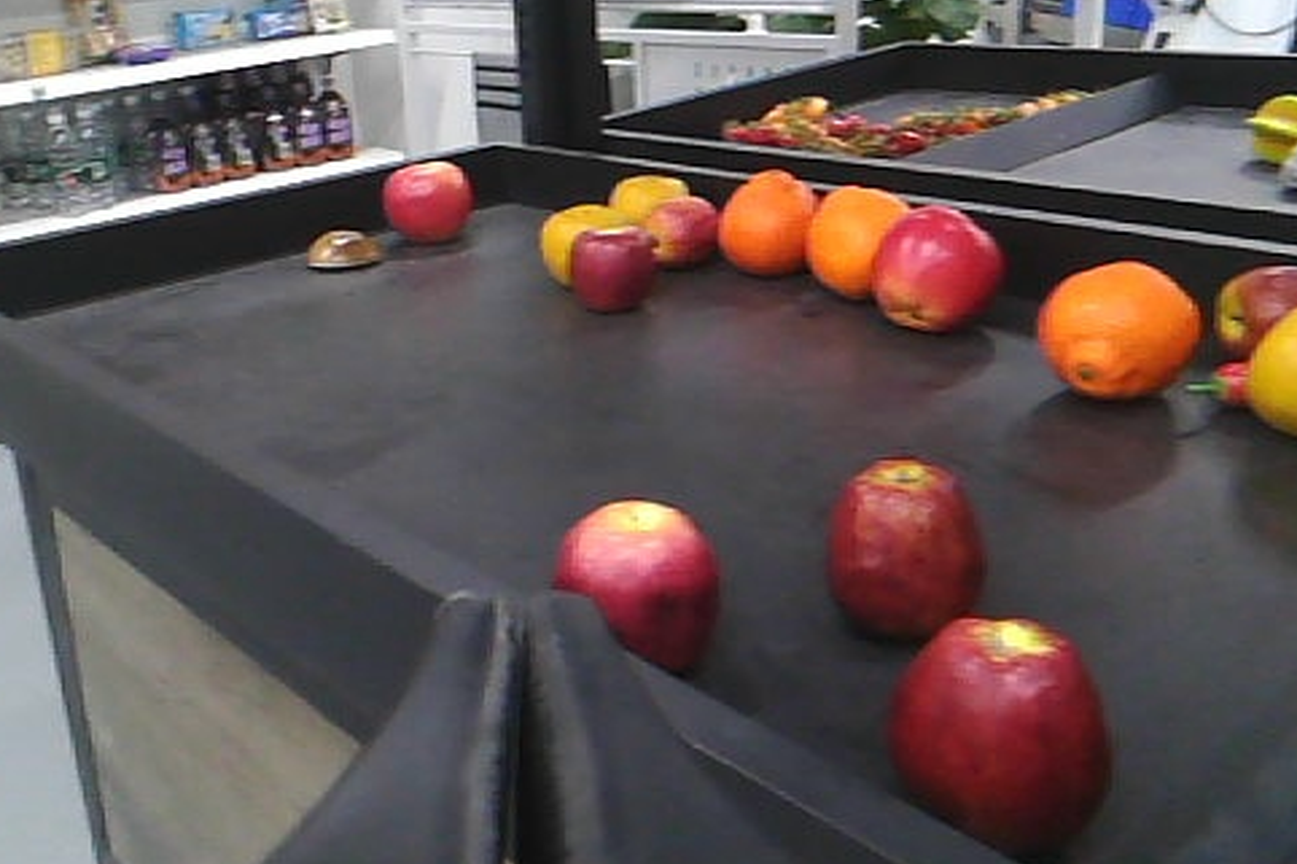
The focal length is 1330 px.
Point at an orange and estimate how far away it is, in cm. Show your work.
Location: (1118, 329)
Opposite edges: (1066, 382), (1170, 278)
Size in the image = √((1170 - 1066)² + (382 - 278)²) = 147 px
Actual size ≈ 9.3 cm
Depth = focal length × actual size / size in the image = 1330 × 9.3 / 147 = 84.1 cm
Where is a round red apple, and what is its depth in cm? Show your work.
Location: (937, 262)
Opposite edges: (909, 325), (965, 212)
Size in the image = √((965 - 909)² + (325 - 212)²) = 126 px
Actual size ≈ 9.6 cm
Depth = focal length × actual size / size in the image = 1330 × 9.6 / 126 = 101.3 cm
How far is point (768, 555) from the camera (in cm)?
72.7
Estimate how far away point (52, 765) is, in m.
1.747
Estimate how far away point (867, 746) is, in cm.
56.2
